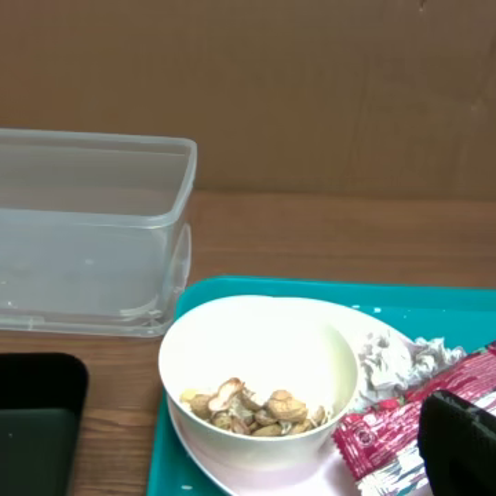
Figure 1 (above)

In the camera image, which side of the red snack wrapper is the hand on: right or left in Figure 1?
left
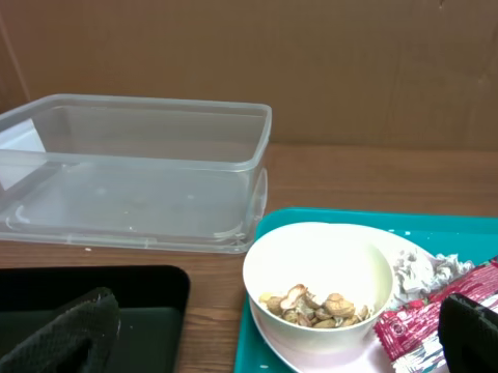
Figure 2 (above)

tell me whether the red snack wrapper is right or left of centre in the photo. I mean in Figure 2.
right
